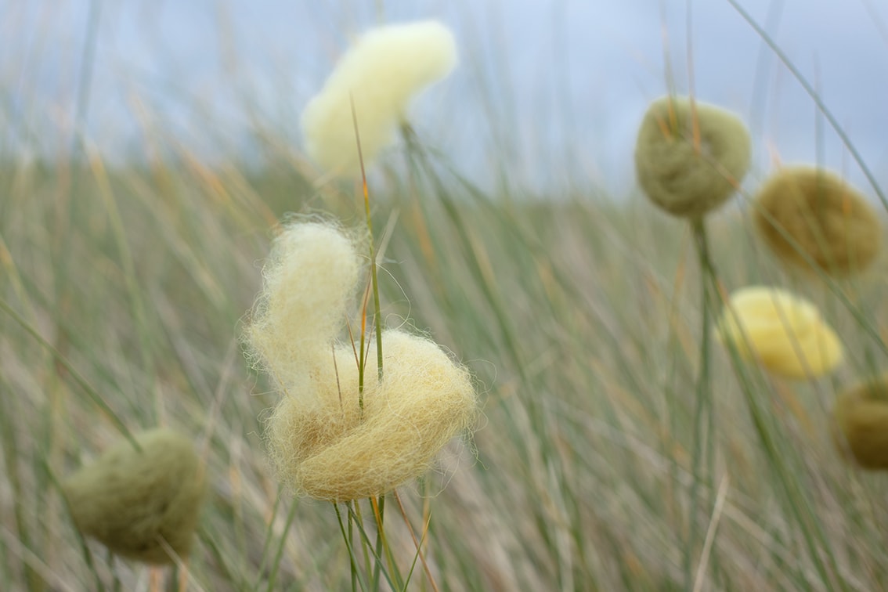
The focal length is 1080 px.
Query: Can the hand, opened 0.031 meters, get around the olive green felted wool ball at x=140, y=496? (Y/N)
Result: N.
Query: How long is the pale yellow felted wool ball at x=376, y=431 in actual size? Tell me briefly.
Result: Around 0.069 meters long.
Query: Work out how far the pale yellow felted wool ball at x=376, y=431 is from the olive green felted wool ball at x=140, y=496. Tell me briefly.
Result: I'd say 0.175 meters.
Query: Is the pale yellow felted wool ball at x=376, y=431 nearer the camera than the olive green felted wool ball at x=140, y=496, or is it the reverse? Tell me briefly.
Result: The pale yellow felted wool ball sits closer.
